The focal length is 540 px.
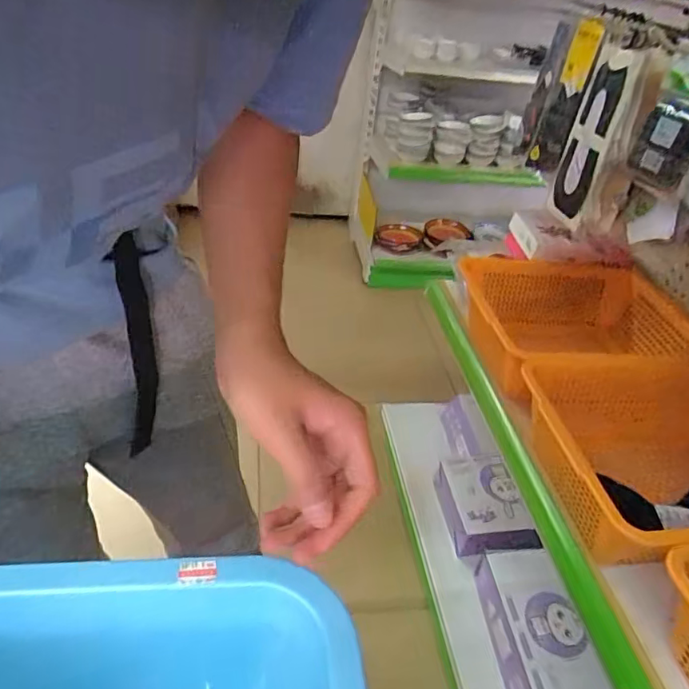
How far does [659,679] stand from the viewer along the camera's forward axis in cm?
53.7

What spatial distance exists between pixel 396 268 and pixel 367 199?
0.352 m

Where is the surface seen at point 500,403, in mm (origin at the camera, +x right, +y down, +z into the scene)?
(251, 94, 866)

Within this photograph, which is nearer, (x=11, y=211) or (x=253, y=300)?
(x=11, y=211)

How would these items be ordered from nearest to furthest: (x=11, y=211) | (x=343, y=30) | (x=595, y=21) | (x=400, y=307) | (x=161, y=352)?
(x=11, y=211)
(x=343, y=30)
(x=161, y=352)
(x=595, y=21)
(x=400, y=307)

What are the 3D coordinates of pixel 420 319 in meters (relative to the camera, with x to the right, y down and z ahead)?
(0.281, -0.093, 1.981)

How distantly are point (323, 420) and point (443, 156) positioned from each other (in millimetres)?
1776

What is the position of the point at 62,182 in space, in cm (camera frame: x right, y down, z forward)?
(-12.9, -7.4, 24.6)

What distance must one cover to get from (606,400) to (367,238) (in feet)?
4.170

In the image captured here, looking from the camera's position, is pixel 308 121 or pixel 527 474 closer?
pixel 308 121

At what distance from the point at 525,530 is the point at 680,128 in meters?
0.695

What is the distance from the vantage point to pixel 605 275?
1.036 metres

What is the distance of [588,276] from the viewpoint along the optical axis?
1.073 metres

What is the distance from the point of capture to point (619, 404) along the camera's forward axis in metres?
1.003

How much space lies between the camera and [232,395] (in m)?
0.324

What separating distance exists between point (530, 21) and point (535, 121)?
3.169 feet

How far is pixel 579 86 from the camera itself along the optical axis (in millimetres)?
759

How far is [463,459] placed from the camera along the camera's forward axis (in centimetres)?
120.5

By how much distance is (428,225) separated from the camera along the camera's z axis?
2084 mm

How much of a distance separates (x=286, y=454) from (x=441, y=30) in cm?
170.8

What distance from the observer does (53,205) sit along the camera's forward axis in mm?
252

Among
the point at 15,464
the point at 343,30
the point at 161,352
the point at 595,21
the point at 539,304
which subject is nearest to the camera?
the point at 343,30

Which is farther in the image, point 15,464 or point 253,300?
point 15,464
